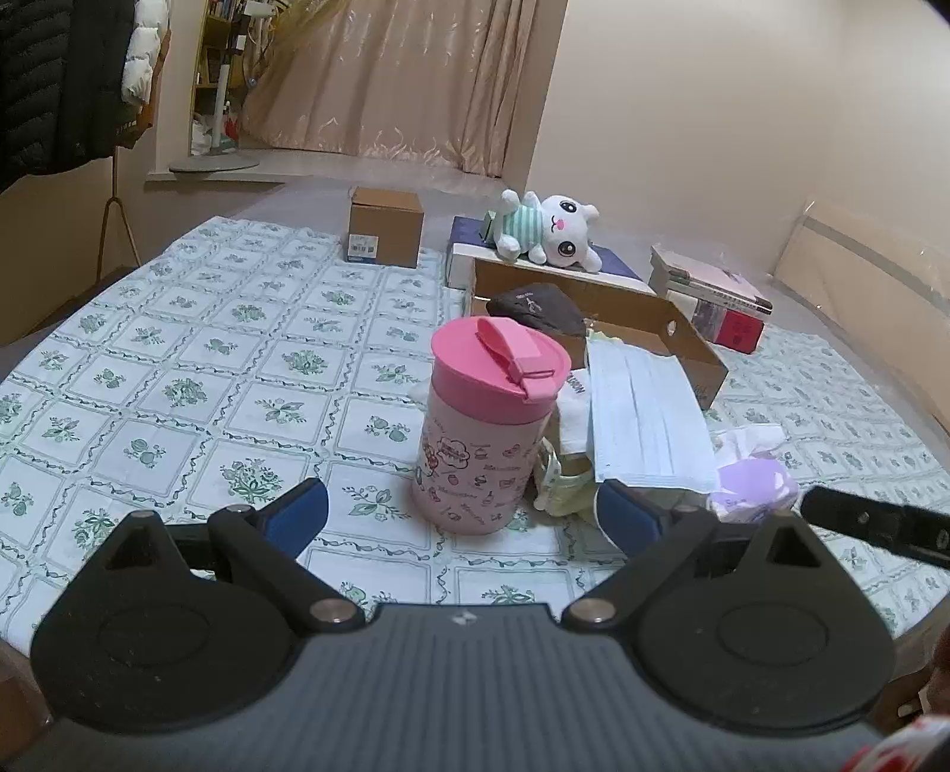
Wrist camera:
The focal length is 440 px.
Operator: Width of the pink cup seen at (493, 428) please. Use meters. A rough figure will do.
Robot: 0.08 m.
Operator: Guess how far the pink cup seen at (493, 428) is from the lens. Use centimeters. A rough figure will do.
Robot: 26 cm.
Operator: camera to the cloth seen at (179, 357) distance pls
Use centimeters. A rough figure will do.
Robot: 40 cm.
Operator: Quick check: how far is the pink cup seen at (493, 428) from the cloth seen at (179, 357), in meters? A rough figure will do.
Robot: 0.35 m.
